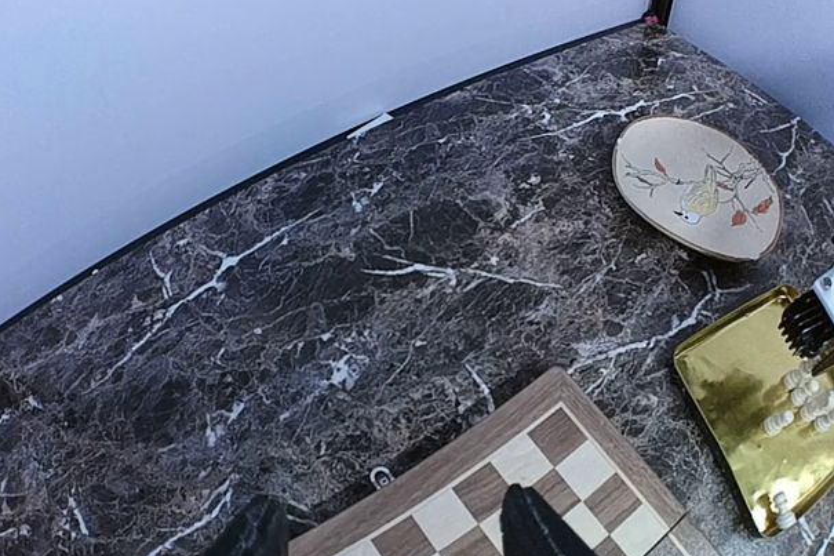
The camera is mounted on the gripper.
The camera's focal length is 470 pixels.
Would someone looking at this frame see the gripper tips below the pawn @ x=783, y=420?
yes

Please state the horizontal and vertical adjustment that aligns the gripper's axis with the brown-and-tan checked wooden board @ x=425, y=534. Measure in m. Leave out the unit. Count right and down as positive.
[0.023, 0.173]

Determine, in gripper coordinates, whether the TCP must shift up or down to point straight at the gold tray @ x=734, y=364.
down

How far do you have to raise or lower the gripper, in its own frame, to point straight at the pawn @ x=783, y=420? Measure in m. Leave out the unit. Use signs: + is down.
0.124

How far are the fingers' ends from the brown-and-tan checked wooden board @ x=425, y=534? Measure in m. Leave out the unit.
0.205

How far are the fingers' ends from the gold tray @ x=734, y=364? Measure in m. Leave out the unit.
0.359

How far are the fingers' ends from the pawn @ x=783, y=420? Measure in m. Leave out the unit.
0.347

